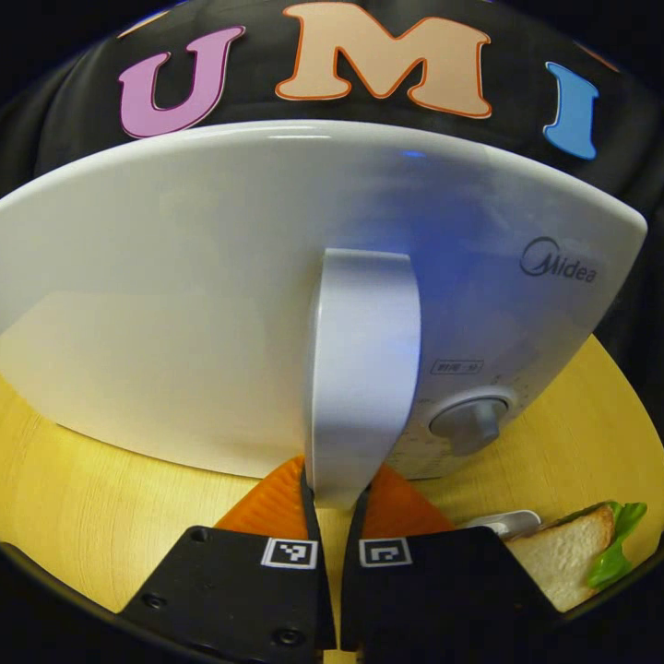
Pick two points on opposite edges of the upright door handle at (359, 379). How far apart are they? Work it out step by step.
True span: about 2.0 cm
Endpoints: (310, 376), (416, 383)
Span in the image = sqrt((416 - 310)^2 + (383 - 376)^2) = 106 px
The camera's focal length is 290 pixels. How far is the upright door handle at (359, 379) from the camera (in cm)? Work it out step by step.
Distance = focal length * true span / span in the image = 290 * 2.0 / 106 = 5.5 cm
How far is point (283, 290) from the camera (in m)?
0.07
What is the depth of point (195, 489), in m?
0.18
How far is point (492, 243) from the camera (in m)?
0.06
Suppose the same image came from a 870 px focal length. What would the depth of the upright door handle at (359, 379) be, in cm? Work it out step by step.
Distance = focal length * true span / span in the image = 870 * 2.0 / 106 = 16.4 cm
